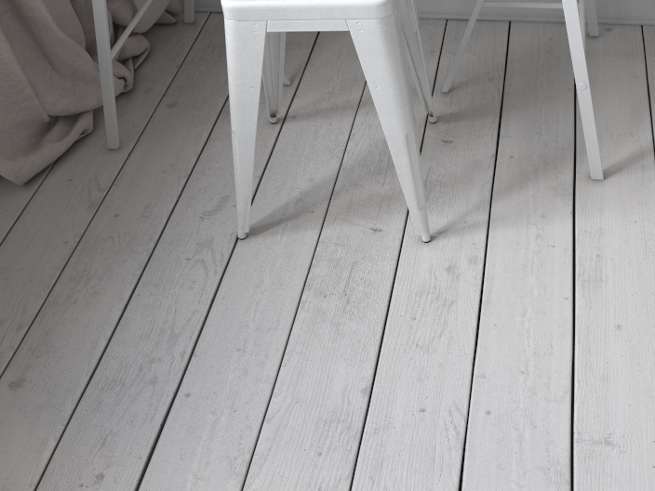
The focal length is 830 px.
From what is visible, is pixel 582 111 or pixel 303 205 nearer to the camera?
pixel 582 111

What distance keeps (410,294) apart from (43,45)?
3.28 ft

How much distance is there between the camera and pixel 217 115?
2.07m

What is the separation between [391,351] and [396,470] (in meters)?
0.24

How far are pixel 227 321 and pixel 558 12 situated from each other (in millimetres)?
1267

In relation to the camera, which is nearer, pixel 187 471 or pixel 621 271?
pixel 187 471

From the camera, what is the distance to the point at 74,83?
6.55ft

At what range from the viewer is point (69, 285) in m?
1.72

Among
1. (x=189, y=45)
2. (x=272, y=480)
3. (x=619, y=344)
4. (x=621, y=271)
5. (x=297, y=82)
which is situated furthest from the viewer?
(x=189, y=45)

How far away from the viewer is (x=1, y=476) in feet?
4.70

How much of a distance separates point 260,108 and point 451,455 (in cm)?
105

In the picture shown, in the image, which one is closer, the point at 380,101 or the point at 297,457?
the point at 297,457

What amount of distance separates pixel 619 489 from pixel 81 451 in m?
0.89

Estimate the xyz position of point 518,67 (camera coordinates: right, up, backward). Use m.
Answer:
(0.49, 0.45, -2.07)

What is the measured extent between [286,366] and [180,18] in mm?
1303

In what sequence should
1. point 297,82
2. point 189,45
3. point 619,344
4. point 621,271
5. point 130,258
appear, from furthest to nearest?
point 189,45
point 297,82
point 130,258
point 621,271
point 619,344

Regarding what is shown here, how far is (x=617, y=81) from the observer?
6.53 ft

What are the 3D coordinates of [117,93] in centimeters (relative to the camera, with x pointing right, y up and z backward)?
(-53, 38, -209)

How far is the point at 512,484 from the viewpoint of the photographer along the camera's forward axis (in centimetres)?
131

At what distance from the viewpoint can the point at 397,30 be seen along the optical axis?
1.41m

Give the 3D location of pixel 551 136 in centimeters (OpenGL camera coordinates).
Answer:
(52, 25, -188)

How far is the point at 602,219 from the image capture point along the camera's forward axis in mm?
1680

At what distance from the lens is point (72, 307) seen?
1678 mm
